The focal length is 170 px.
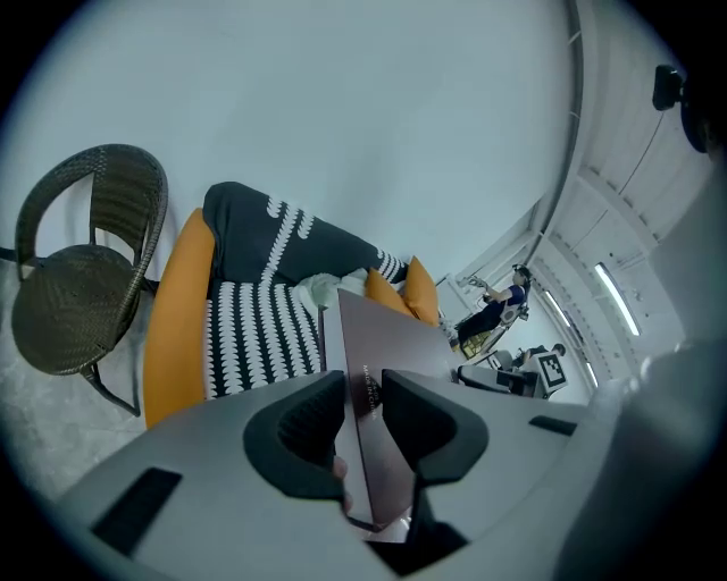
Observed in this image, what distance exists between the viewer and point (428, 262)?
4.854 ft

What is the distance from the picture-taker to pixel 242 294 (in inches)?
21.48

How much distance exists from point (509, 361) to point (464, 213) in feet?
11.420

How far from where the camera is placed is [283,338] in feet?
1.763

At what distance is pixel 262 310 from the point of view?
22.04 inches

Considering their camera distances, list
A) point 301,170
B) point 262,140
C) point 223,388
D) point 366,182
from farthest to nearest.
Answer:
point 366,182 → point 301,170 → point 262,140 → point 223,388

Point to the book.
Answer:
(382,352)

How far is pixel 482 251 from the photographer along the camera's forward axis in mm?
1847

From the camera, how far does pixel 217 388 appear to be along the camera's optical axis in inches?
12.51

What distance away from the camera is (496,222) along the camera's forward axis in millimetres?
1460

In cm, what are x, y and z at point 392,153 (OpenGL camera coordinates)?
(12.2, 54.8, -58.9)

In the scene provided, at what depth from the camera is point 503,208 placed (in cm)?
129.3

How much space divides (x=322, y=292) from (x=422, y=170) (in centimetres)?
75.0

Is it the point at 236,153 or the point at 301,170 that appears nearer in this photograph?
the point at 236,153

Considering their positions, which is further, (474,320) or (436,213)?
(474,320)

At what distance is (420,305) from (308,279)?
0.690 m

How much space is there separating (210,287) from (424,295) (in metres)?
1.123

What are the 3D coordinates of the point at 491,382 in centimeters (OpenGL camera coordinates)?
(18.2, -13.5, -19.0)

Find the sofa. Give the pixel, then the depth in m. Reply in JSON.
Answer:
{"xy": [256, 325], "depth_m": 0.503}
